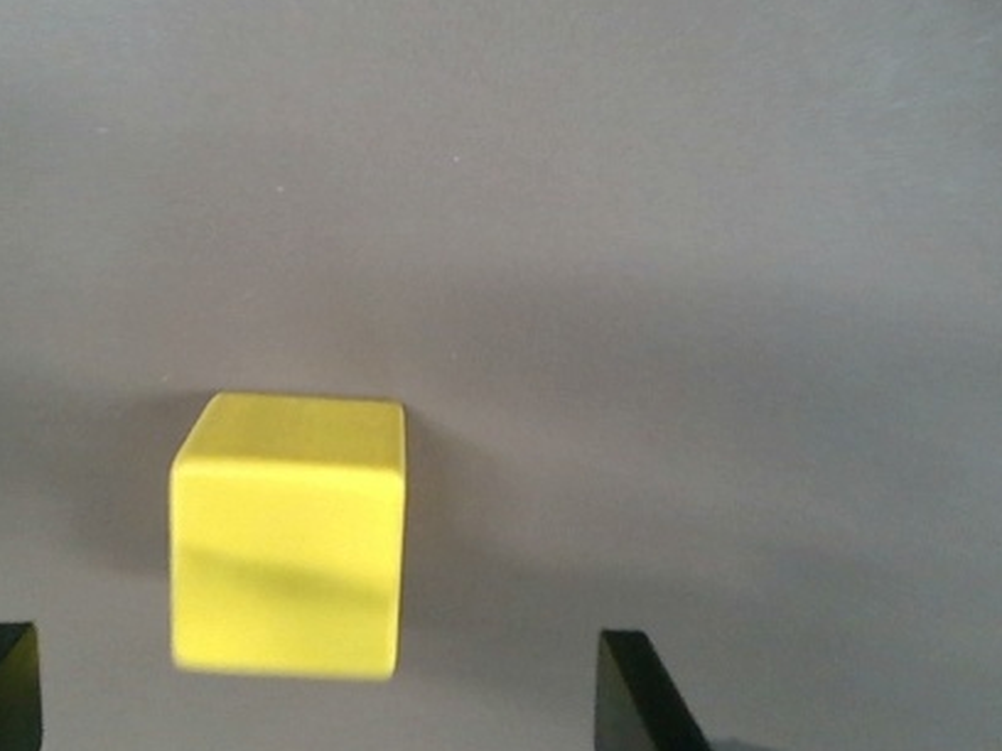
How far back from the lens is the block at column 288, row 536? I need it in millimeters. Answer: About 199 millimeters from the camera.
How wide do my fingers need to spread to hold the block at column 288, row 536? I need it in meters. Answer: I'd say 0.05 meters.
